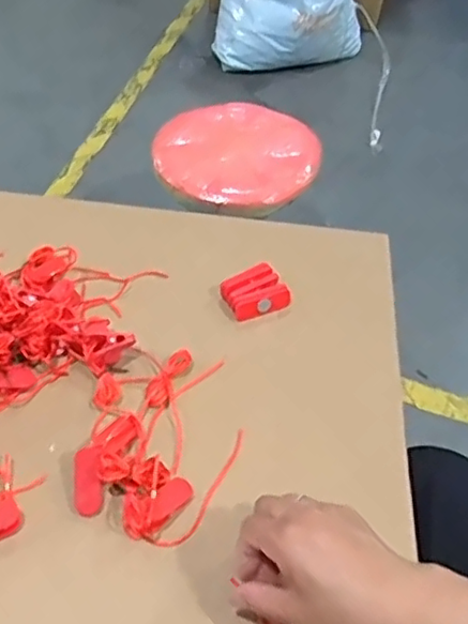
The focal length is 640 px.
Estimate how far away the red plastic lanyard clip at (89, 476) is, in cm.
50.7
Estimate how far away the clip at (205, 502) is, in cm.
51.3
